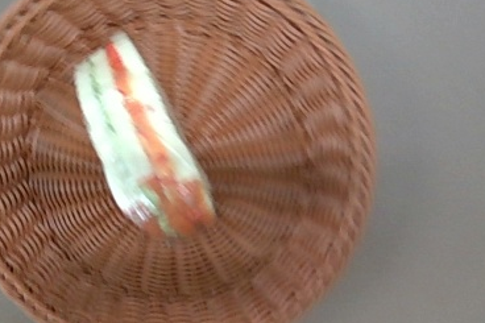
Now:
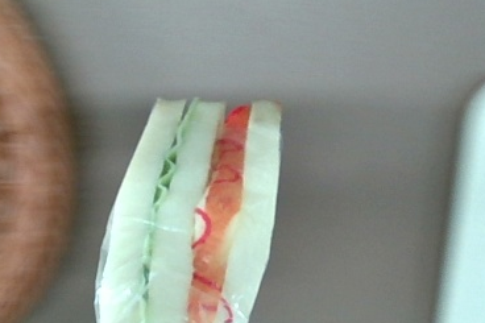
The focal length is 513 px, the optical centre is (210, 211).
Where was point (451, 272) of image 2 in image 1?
out of view
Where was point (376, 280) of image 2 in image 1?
out of view
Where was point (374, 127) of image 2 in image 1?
out of view
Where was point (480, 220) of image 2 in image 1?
out of view
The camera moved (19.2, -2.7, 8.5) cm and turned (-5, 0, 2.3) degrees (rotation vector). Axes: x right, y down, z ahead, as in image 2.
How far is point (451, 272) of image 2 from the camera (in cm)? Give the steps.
Same point in image 1: out of view, so can't triangulate
Depth by eye ≈ 34.7 cm
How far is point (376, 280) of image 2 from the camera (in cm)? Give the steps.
Same point in image 1: out of view, so can't triangulate
Depth by eye ≈ 35.1 cm
